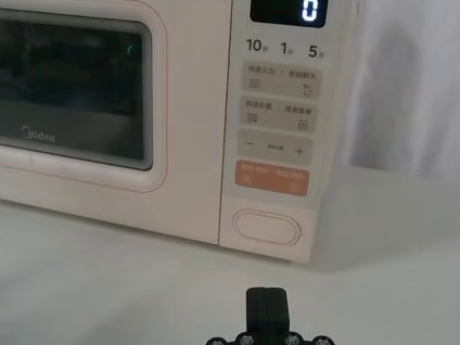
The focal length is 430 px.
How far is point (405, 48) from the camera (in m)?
0.615
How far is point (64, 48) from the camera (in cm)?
35.3
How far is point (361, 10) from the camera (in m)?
0.609
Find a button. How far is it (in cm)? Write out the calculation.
Pixel: (268, 227)
Edge pixels: (234, 220), (300, 233)
Span in pixels = √((300 − 234)² + (233 − 220)²) = 67 px
Physical span ≈ 5.7 cm
Distance from the camera = focal length × physical span ÷ span in pixels = 430 × 5.7 ÷ 67 = 36.6 cm
